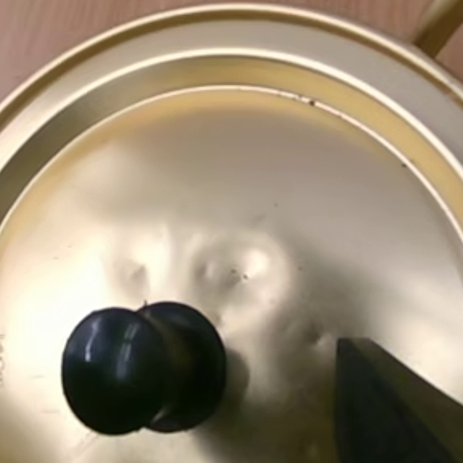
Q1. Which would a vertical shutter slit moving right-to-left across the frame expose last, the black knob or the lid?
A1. the black knob

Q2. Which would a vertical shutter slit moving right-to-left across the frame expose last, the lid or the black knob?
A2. the black knob

